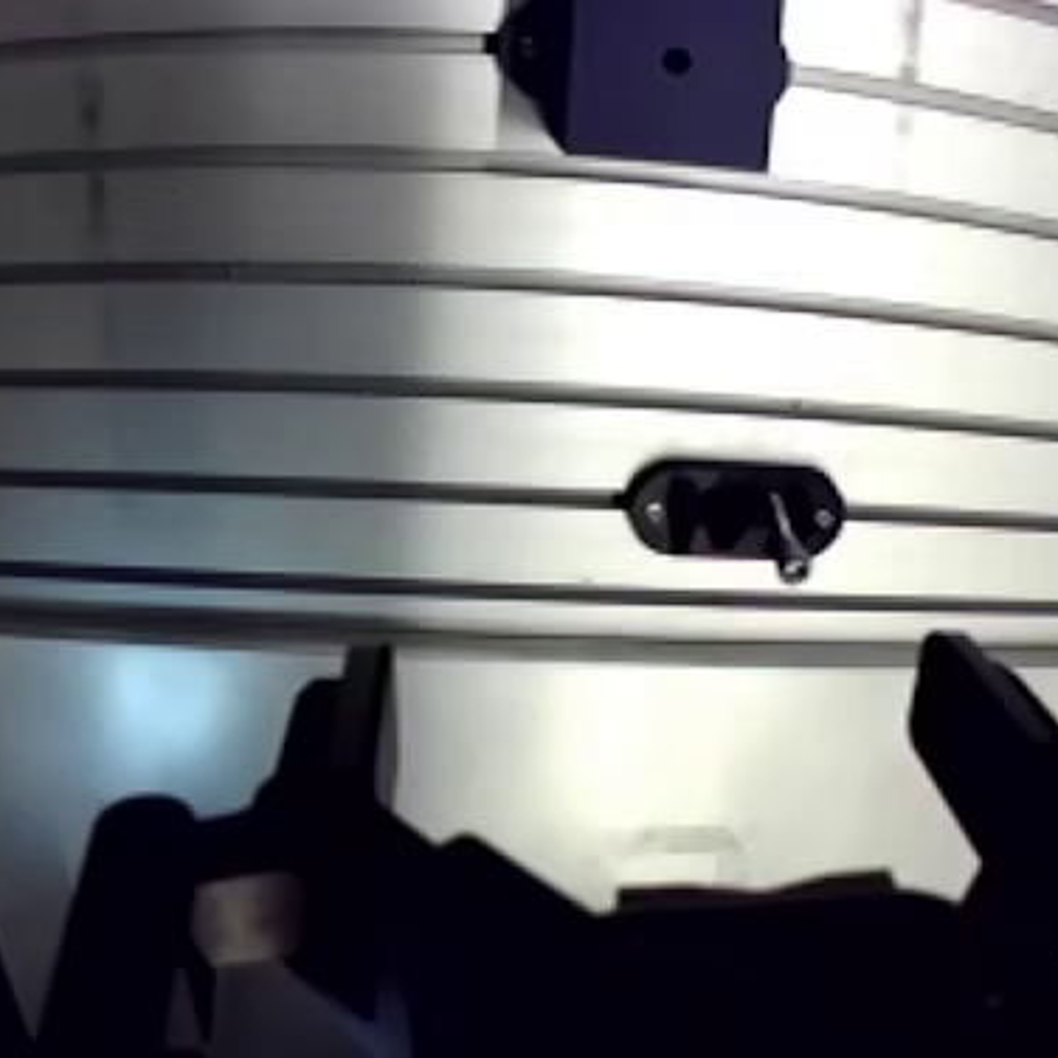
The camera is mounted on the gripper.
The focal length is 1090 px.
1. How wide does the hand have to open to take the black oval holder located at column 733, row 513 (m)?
0.046 meters
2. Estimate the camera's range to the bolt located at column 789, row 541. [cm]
46.0 centimeters
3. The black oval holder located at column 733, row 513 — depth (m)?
0.483 meters
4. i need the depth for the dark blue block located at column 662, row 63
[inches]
13.5 inches
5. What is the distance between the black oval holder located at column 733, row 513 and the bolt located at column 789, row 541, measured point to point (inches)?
1.3 inches
